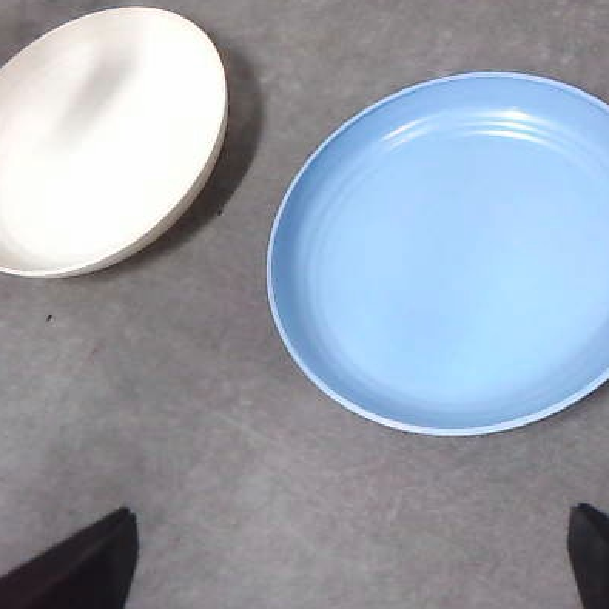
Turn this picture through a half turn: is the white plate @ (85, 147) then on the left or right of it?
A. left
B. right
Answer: B. right
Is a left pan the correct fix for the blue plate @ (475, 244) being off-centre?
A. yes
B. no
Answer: B. no
